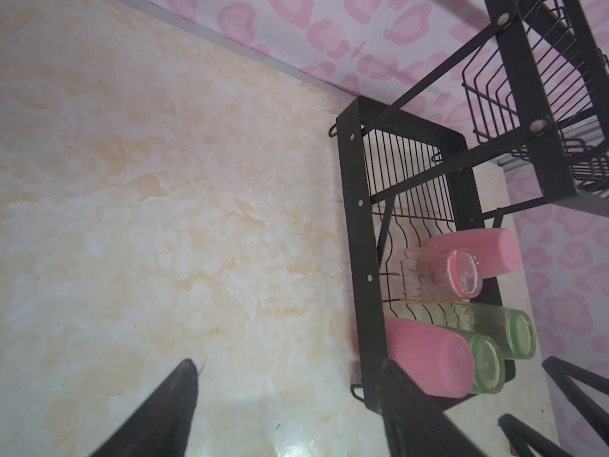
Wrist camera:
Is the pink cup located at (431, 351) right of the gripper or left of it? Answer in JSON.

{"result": "right"}

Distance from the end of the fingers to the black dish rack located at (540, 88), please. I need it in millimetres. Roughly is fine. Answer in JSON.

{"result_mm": 265}

